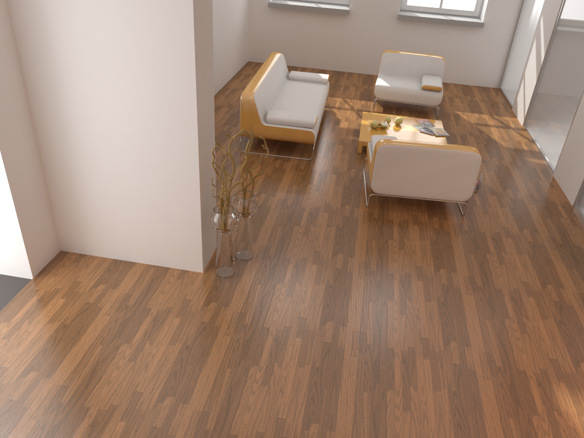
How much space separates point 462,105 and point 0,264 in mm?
6359

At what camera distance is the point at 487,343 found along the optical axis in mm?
3281

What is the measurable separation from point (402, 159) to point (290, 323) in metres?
1.87

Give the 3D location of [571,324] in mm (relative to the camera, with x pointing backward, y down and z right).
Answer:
(-3484, 729, 1927)

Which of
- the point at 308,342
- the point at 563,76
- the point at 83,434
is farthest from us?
the point at 563,76

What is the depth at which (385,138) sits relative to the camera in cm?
505

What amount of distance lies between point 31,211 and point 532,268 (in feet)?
12.3

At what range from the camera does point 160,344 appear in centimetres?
310

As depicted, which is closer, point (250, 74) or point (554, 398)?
point (554, 398)

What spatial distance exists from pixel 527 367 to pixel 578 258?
1525 mm

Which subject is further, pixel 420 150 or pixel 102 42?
pixel 420 150

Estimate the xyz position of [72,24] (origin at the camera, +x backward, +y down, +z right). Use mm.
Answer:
(-2930, -1128, -1270)

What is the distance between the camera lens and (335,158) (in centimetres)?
559

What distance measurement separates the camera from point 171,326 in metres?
3.23

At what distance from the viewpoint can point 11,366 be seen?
2.88 m

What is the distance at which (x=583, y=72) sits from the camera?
5218mm

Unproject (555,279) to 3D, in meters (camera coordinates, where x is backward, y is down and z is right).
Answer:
(-3.92, 0.47, 2.04)

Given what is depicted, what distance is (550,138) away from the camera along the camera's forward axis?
5.85 metres

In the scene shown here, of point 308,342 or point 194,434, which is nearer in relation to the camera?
point 194,434

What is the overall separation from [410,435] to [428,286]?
133cm

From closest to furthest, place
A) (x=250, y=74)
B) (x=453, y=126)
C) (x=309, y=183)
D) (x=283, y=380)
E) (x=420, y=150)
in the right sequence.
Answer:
(x=283, y=380)
(x=420, y=150)
(x=309, y=183)
(x=453, y=126)
(x=250, y=74)

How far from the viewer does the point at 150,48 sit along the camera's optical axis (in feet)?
9.60

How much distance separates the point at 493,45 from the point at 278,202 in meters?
5.46
